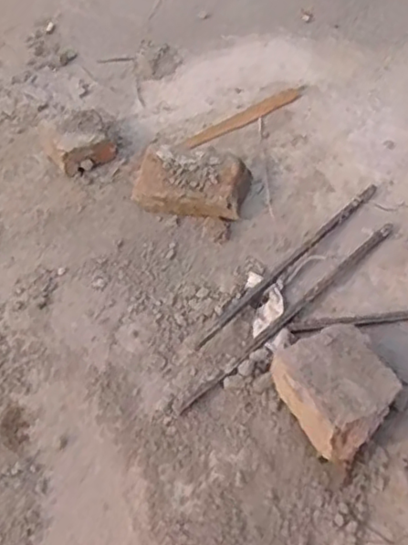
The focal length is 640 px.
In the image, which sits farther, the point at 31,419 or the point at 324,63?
the point at 324,63

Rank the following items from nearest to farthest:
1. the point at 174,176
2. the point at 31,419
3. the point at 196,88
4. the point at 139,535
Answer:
1. the point at 139,535
2. the point at 31,419
3. the point at 174,176
4. the point at 196,88

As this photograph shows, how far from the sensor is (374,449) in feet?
2.218

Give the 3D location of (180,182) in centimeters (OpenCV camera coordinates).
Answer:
(-3.1, -12.0, 84.0)

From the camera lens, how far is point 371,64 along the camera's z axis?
99.1 centimetres

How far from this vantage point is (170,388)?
73.6 centimetres

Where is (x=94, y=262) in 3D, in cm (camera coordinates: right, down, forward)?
(-13.6, -1.7, 83.1)

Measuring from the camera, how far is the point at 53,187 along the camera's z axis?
91.1cm

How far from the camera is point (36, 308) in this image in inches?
31.69

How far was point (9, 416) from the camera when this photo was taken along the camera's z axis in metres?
0.739

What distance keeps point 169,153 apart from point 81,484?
0.406m

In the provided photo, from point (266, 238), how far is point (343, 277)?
0.362 ft

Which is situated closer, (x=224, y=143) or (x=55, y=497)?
(x=55, y=497)

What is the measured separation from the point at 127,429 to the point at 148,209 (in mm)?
279

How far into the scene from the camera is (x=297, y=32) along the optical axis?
1.062m

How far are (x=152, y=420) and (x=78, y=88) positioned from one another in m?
0.567

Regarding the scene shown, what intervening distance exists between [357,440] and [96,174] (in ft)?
1.645

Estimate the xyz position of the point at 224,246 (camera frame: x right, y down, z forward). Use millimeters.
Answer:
(27, -37, 830)

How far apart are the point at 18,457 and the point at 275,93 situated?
0.606 metres

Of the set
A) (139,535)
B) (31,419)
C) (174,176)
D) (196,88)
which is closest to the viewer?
(139,535)

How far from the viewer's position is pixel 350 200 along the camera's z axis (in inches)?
33.19

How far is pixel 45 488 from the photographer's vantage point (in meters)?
0.699

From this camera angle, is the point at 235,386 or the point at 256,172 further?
the point at 256,172
